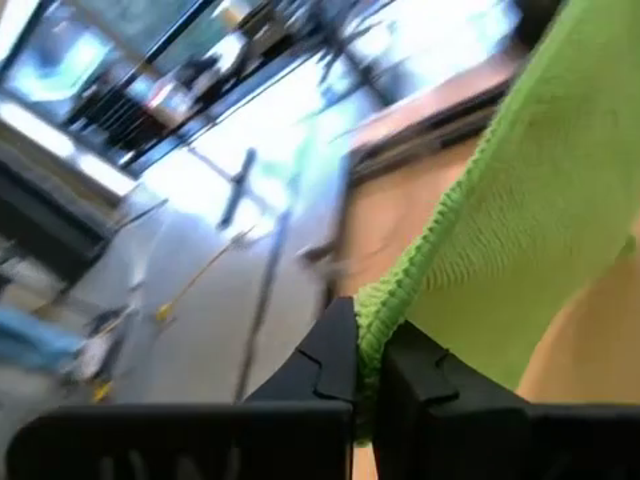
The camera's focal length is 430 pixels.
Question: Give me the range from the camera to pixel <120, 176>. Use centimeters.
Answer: 466 cm

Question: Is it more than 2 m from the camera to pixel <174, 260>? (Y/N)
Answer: Y

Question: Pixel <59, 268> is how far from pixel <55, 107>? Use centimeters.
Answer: 158 cm

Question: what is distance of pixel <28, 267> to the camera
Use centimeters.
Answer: 419 cm

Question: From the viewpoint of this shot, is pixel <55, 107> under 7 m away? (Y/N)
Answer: Y

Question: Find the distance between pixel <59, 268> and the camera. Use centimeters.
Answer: 432 cm

